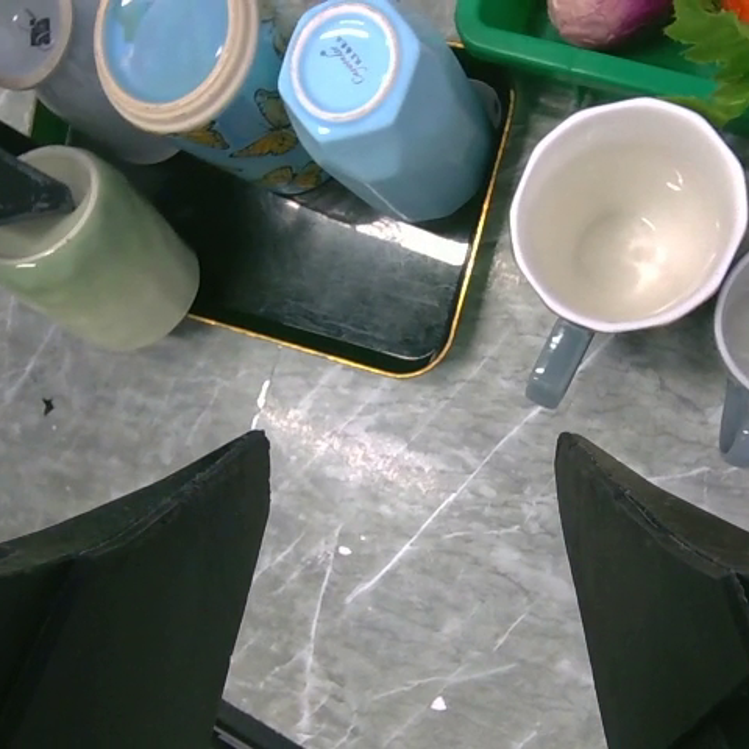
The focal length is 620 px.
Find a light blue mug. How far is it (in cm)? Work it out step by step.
Pixel: (383, 102)
Edges: (325, 168), (447, 46)
Size in pixels = √((447 − 325)² + (168 − 46)²) = 173 px
Physical size ≈ 7.3 cm
Depth = focal length × physical size / size in pixels = 620 × 7.3 / 173 = 26.2 cm
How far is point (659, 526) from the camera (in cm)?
8.7
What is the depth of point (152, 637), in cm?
8.8
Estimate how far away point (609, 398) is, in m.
0.333
